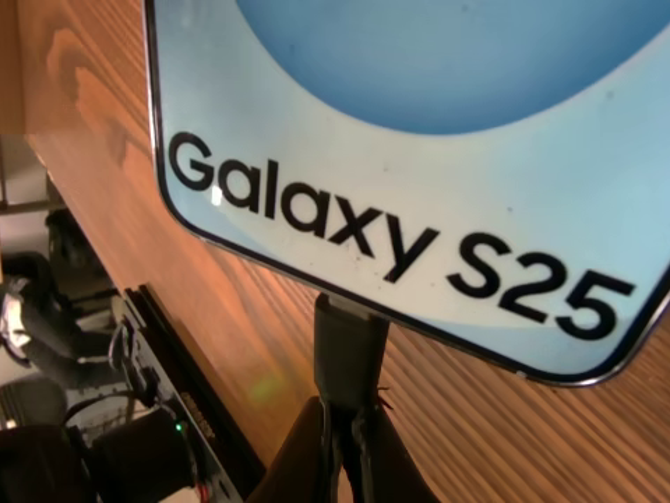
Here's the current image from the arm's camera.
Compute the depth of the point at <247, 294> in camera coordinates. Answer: It's about 29.9 centimeters away.
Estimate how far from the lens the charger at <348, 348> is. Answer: About 8.1 centimeters.
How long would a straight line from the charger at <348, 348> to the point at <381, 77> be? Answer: approx 4.6 centimeters
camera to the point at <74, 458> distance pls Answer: The depth is 29.8 centimeters.
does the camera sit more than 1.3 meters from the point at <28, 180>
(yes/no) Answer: Yes.
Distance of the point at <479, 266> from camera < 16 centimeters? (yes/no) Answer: Yes.
